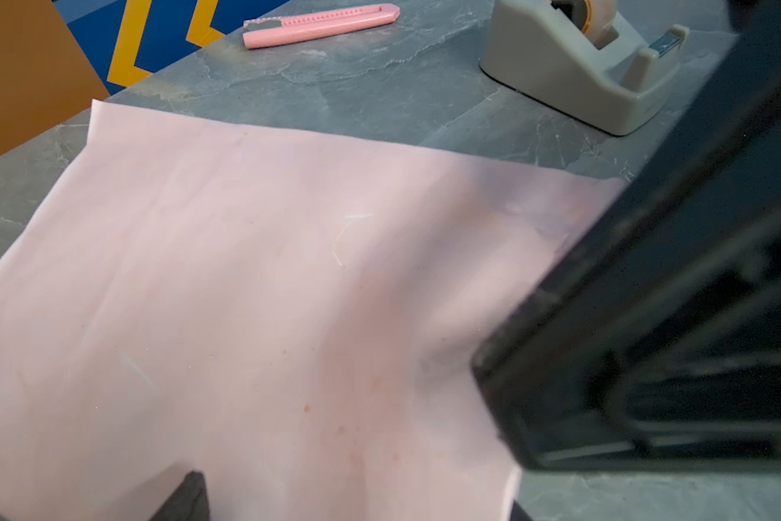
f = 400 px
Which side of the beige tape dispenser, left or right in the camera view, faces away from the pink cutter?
right
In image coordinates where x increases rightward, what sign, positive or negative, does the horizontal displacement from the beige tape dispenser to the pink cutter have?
negative
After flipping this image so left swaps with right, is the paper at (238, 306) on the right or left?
right
